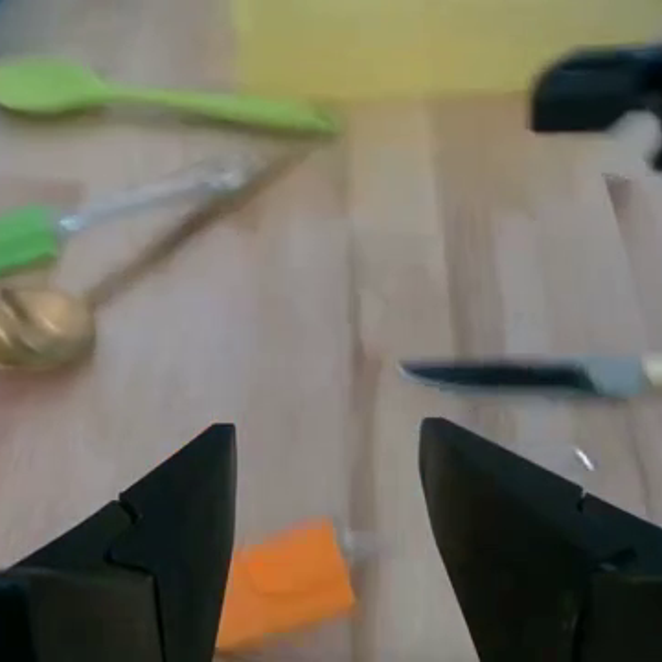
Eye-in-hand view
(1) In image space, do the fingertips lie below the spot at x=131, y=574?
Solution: No.
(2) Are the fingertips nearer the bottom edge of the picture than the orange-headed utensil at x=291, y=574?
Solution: No.
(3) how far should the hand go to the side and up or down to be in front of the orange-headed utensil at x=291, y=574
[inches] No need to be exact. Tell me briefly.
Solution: 0in left and 4in down, then it's aligned.
